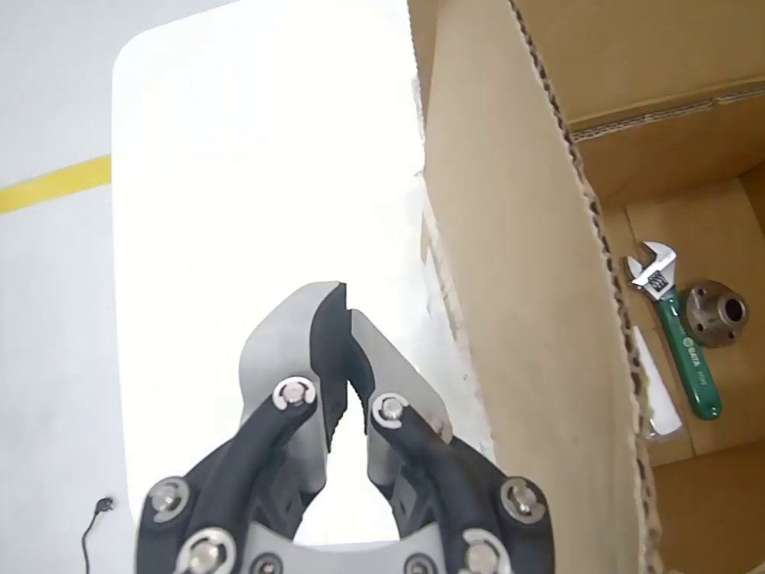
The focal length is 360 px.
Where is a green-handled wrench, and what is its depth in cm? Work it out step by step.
Location: (655, 279)
Opposite edges: (645, 241), (699, 416)
Size in pixels = √((699 - 645)² + (416 - 241)²) = 183 px
Actual size ≈ 15.2 cm
Depth = focal length × actual size / size in pixels = 360 × 15.2 / 183 = 29.9 cm
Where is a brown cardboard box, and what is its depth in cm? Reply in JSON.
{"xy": [662, 19], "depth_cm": 14.4}
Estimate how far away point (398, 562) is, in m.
0.061
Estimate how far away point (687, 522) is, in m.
0.201
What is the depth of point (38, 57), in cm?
127.8
